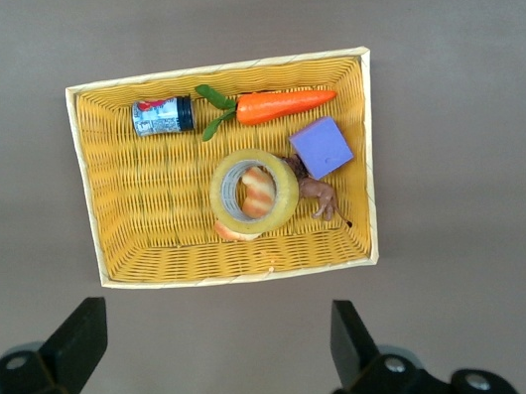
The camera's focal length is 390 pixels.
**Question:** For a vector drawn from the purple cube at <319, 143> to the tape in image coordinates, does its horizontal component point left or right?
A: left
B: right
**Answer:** A

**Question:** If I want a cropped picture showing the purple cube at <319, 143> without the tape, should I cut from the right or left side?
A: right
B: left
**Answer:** B

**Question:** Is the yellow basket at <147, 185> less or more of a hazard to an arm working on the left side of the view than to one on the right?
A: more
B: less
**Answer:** A

